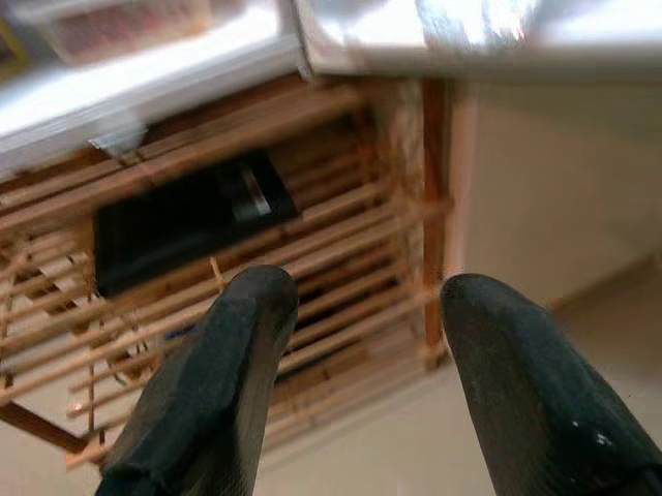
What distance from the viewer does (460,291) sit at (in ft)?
0.308

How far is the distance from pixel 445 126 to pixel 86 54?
361mm

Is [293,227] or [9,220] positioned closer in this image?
[9,220]

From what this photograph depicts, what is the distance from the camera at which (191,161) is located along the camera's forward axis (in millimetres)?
344

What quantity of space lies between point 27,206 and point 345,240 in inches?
12.61

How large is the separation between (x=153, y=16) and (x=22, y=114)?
5.84 inches

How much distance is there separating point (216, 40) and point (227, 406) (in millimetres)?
403

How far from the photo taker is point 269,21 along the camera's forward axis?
0.382 meters

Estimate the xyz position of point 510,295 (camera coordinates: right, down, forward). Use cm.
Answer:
(3.5, 0.9, 8.3)

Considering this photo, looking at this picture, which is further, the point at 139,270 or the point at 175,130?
the point at 139,270

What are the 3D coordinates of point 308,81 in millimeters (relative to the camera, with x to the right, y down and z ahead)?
(-24, -152, 385)

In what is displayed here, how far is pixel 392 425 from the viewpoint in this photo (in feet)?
2.620

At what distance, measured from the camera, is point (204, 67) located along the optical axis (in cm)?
36.7

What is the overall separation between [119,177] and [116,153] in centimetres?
4.6

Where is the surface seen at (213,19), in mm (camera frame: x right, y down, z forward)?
(-116, -219, 400)

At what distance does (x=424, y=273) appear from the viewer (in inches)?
25.04

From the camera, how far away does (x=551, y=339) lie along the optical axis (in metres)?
0.068

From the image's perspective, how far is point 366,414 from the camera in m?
0.820

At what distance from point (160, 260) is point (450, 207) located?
352mm

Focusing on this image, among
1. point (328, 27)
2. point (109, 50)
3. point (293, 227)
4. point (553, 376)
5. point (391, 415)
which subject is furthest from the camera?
point (391, 415)

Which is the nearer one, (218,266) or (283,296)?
(283,296)

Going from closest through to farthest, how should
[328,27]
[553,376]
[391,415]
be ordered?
1. [553,376]
2. [328,27]
3. [391,415]

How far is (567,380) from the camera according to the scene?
0.200 feet
